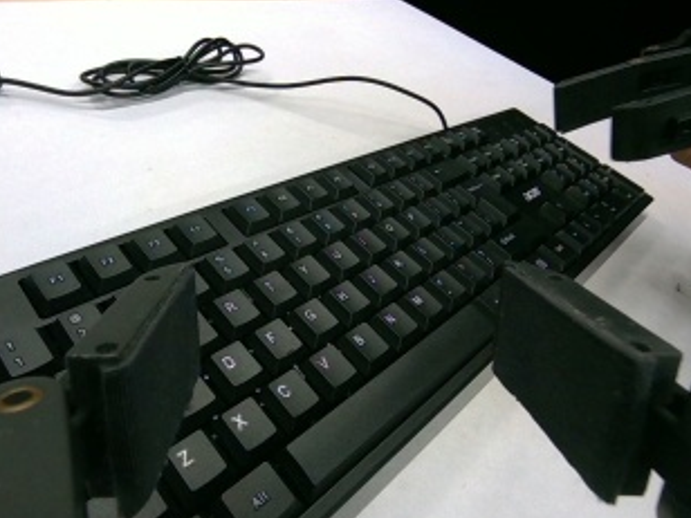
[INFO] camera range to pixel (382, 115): 14.9 in
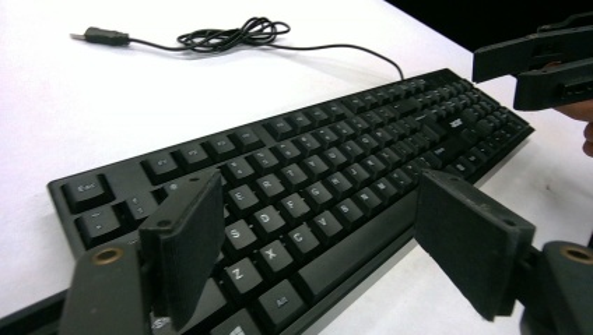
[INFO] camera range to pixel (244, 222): 6.3 in
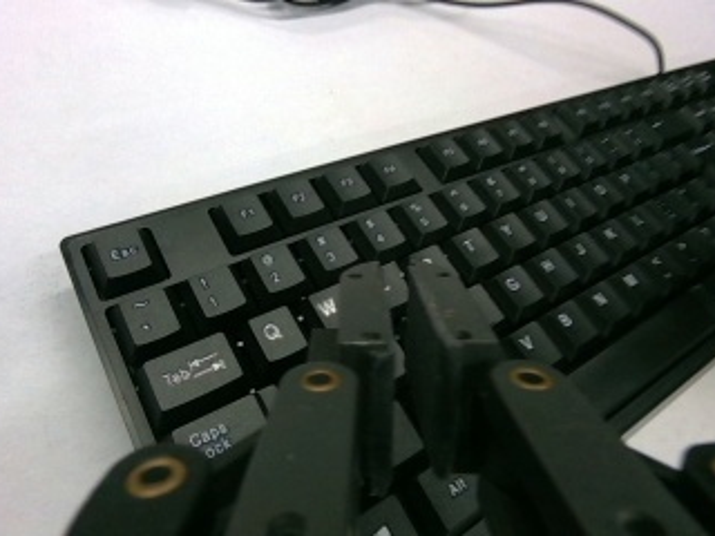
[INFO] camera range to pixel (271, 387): 5.0 in
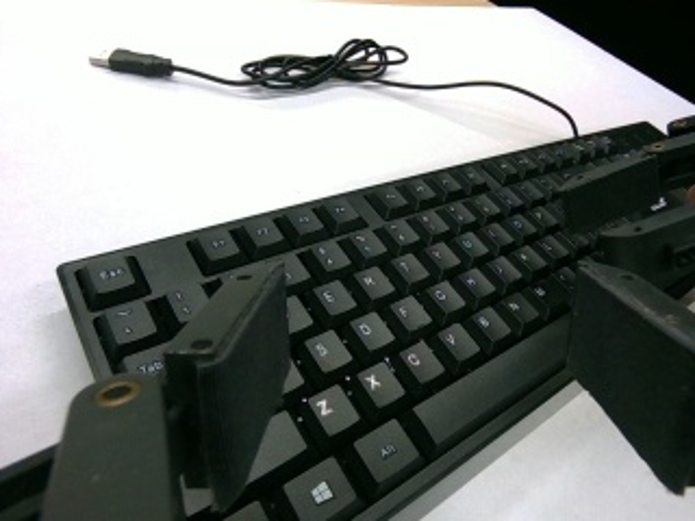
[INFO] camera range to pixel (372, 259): 7.9 in
